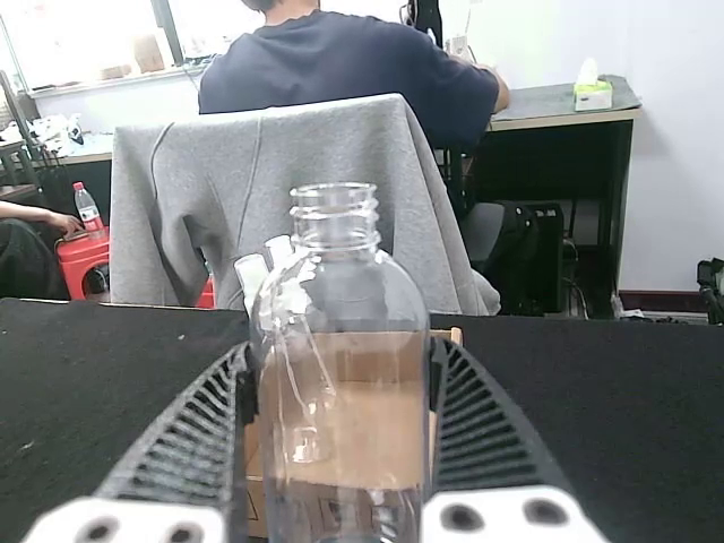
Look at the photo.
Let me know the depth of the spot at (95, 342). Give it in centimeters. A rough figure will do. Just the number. 52
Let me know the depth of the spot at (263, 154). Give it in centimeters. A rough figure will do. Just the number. 62
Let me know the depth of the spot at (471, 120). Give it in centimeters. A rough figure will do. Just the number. 76
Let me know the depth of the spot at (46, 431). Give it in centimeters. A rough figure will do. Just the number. 42
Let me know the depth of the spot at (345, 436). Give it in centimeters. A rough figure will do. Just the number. 12
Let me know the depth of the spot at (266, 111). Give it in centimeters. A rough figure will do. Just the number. 61
